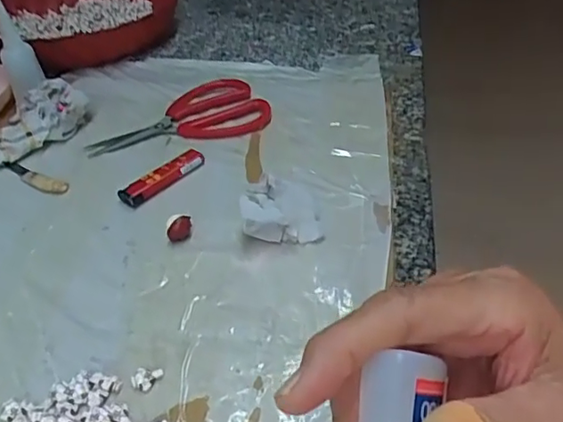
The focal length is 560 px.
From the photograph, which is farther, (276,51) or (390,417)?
(276,51)

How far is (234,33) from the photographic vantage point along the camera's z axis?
73.2 centimetres

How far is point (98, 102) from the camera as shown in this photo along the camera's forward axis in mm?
583

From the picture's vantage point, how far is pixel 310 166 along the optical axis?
462 mm

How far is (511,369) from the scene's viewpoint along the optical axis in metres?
0.180

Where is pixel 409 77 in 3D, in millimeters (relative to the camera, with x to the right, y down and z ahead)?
(137, -144, 604)

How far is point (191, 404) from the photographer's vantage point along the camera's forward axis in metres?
0.306

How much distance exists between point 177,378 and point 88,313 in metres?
0.082

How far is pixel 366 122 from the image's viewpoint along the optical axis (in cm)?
51.8

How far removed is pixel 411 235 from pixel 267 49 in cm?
36.7

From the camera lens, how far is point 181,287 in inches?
14.52

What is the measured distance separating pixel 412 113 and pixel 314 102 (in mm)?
96

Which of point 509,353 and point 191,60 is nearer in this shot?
point 509,353

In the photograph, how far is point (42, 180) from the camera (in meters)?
0.471

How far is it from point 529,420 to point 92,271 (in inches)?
11.89

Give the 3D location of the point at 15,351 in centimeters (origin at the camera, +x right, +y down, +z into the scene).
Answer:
(-16.0, 8.5, 34.0)

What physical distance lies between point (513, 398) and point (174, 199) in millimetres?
310

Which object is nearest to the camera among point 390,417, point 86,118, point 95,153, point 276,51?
point 390,417

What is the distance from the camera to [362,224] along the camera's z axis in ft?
1.336

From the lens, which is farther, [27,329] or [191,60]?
[191,60]

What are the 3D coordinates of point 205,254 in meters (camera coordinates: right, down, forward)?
(-0.053, 0.030, 0.391)

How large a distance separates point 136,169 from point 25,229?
0.101 m

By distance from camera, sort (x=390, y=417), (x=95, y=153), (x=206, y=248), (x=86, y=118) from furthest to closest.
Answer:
(x=86, y=118), (x=95, y=153), (x=206, y=248), (x=390, y=417)
